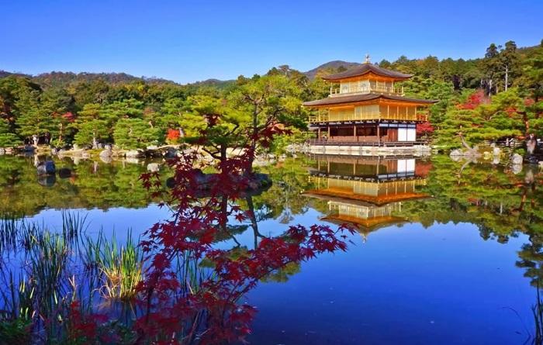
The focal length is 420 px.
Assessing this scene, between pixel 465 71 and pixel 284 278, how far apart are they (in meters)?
60.9

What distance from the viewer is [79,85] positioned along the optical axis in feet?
179

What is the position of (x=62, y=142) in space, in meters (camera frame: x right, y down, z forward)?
(-19.39, -2.81, 39.22)

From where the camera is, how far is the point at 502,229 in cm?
944

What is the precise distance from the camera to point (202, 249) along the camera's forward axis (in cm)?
354

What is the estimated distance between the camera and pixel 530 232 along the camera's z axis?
9078 millimetres

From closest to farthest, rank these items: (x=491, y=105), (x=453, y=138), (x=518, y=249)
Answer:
(x=518, y=249), (x=491, y=105), (x=453, y=138)

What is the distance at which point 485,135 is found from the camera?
1031 inches

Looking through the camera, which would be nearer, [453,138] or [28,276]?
[28,276]

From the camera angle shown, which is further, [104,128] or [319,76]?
[319,76]

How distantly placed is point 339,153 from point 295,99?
1412cm

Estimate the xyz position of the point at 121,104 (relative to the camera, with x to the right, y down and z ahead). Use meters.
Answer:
(-12.27, -5.58, 34.56)

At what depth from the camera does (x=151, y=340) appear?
12.2ft

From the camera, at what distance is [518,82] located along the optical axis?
46500 mm

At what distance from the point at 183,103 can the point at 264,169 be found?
18827 mm

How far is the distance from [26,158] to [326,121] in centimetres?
2364

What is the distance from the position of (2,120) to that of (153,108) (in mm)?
16421

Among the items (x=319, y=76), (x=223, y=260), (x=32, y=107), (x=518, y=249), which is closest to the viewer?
(x=223, y=260)

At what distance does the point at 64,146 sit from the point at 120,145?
37.3 feet

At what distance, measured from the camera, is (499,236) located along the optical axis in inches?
353

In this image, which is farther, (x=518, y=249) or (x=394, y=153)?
(x=394, y=153)

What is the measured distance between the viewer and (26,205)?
494 inches

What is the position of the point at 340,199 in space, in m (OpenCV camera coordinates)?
(2.24, 0.88, 13.65)
